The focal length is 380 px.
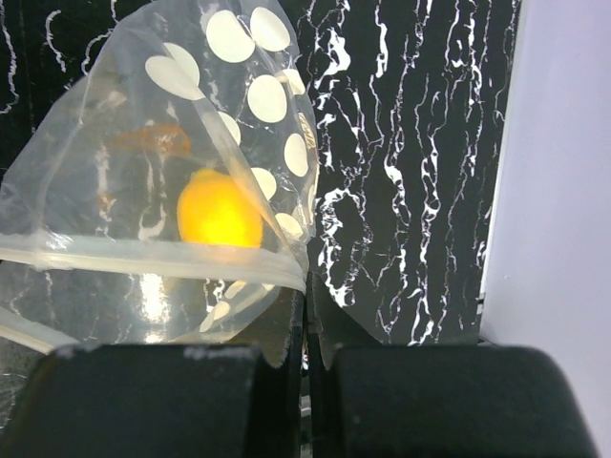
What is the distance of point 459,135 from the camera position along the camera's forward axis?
1.499ft

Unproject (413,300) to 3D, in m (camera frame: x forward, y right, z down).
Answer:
(0.481, 0.135, 0.086)

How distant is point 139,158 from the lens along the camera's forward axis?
38.4 cm

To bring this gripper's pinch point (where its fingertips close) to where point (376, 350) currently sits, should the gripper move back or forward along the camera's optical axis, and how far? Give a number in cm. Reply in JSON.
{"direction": "back", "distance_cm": 11.5}

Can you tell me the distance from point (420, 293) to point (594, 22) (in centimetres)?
38.7

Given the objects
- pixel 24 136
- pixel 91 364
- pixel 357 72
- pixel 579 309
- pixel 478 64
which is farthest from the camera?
pixel 579 309

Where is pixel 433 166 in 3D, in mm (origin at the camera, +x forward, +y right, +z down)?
(448, 150, -80)

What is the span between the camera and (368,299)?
1.466ft

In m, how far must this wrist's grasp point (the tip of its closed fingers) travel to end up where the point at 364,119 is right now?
0.285

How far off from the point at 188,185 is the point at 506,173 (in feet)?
1.365

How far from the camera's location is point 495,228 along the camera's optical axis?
0.526m

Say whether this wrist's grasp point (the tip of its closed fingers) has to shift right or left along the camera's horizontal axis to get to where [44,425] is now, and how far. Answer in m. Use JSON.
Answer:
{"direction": "left", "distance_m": 0.020}

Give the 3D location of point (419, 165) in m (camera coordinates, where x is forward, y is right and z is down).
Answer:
(0.438, 0.129, -0.079)

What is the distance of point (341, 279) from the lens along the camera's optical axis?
42.2cm

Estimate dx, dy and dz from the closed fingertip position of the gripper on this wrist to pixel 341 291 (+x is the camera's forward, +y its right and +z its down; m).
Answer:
(0.276, 0.038, 0.047)

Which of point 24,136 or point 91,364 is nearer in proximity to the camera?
point 91,364

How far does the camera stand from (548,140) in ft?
1.645

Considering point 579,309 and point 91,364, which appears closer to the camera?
point 91,364

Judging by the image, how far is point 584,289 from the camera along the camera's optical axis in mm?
479

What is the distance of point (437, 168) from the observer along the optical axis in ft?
1.483

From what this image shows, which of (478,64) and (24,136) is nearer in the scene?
(24,136)

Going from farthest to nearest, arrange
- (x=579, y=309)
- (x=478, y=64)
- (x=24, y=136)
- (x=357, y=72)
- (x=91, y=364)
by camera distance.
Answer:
1. (x=579, y=309)
2. (x=478, y=64)
3. (x=357, y=72)
4. (x=24, y=136)
5. (x=91, y=364)

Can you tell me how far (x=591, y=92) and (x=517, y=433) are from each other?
56.7 centimetres

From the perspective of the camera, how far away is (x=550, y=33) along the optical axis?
0.485 meters

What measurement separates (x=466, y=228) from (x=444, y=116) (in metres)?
0.152

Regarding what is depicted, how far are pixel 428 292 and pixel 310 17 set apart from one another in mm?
350

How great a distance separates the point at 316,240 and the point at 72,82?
25.1 cm
